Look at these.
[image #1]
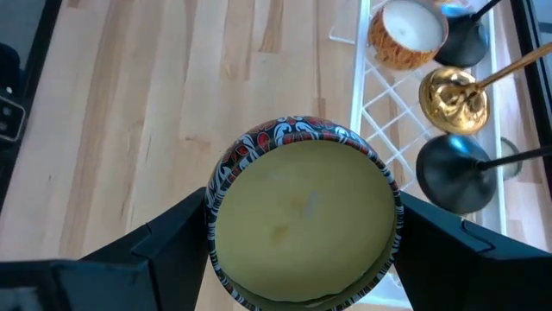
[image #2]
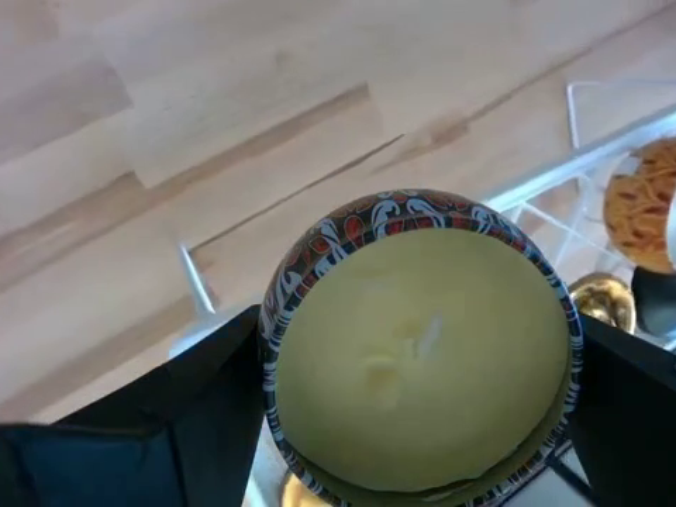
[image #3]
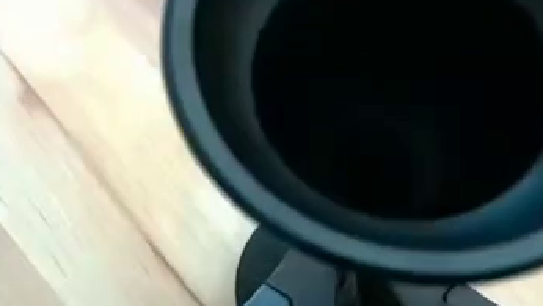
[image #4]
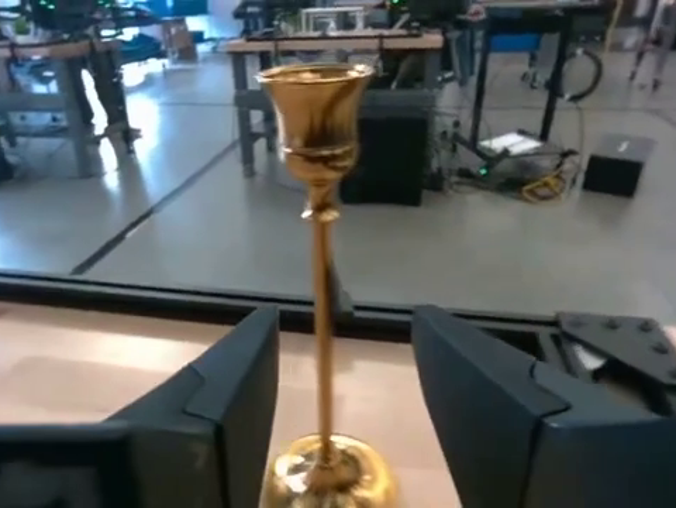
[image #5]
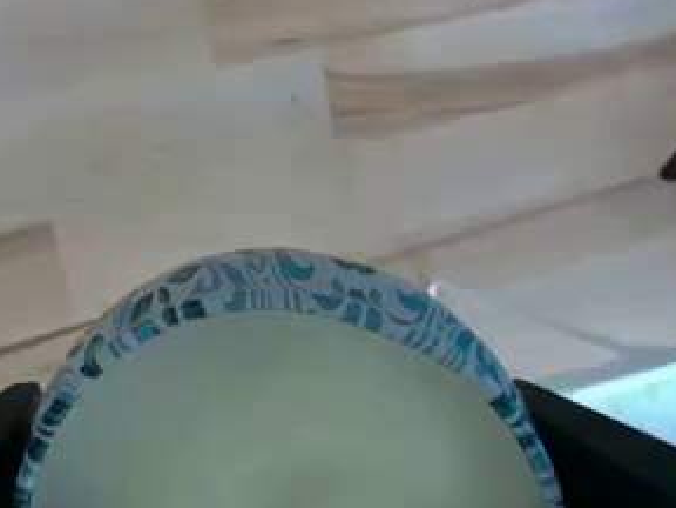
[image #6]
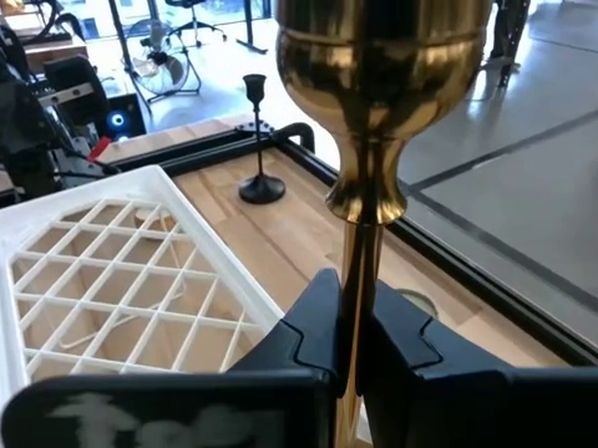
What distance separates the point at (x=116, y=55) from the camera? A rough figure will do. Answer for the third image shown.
The estimated depth of the point at (x=116, y=55) from the camera is 23 cm.
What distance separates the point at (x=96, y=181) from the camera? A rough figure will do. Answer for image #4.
The distance between the lens and the point at (x=96, y=181) is 309 cm.
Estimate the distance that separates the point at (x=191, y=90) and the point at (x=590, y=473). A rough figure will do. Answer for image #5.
Measured in 3D, the distance from the point at (x=191, y=90) to the point at (x=590, y=473) is 26 cm.
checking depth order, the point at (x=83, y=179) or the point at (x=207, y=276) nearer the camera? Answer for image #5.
Comparing the point at (x=83, y=179) and the point at (x=207, y=276), the smaller distance from the camera belongs to the point at (x=207, y=276).
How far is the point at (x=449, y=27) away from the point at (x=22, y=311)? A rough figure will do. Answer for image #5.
The point at (x=449, y=27) and the point at (x=22, y=311) are 23 cm apart.
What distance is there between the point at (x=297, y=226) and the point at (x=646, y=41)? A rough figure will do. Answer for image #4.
The straight-line distance between the point at (x=297, y=226) and the point at (x=646, y=41) is 475 cm.
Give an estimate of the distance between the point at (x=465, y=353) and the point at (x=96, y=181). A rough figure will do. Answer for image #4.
The segment joining the point at (x=465, y=353) and the point at (x=96, y=181) has a length of 350 cm.
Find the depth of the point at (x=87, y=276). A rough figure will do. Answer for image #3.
From the lens, the point at (x=87, y=276) is about 21 cm away.
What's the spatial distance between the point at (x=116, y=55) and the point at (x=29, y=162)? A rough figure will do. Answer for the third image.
The actual distance between the point at (x=116, y=55) and the point at (x=29, y=162) is close to 6 cm.
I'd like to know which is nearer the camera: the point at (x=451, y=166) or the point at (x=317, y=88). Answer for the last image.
In the depth comparison of the point at (x=451, y=166) and the point at (x=317, y=88), the closer one is the point at (x=317, y=88).
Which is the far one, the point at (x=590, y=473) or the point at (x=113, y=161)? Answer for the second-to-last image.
Measured from the camera, the farther of the point at (x=590, y=473) and the point at (x=113, y=161) is the point at (x=113, y=161).
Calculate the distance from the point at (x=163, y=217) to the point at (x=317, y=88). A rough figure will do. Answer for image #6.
A string stretched from the point at (x=163, y=217) to the point at (x=317, y=88) would measure 29 cm.
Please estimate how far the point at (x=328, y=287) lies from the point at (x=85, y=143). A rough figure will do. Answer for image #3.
Straight-line distance, the point at (x=328, y=287) to the point at (x=85, y=143): 17 cm.
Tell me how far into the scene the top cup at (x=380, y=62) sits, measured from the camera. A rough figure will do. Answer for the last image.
Measured from the camera, the top cup at (x=380, y=62) is 6 cm away.
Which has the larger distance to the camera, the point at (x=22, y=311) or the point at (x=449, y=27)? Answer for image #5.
Of the point at (x=22, y=311) and the point at (x=449, y=27), the camera is farther from the point at (x=449, y=27).
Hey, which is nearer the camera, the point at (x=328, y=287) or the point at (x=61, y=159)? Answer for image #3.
Between the point at (x=61, y=159) and the point at (x=328, y=287), the nearer to the camera turns out to be the point at (x=328, y=287).
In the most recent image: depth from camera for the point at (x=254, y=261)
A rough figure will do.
The point at (x=254, y=261) sits 49 cm from the camera.
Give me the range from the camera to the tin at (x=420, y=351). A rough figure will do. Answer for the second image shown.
Measured from the camera, the tin at (x=420, y=351) is 8 cm away.
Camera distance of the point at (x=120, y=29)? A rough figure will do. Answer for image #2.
The point at (x=120, y=29) sits 25 cm from the camera.
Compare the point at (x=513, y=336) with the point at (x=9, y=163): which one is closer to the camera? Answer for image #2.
Looking at the point at (x=513, y=336) and the point at (x=9, y=163), what sits nearer the lens is the point at (x=513, y=336).
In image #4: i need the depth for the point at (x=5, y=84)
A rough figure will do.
Measured from the camera, the point at (x=5, y=84) is 305 cm away.
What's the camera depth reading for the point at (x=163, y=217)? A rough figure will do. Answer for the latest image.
In camera coordinates, the point at (x=163, y=217) has a depth of 33 cm.
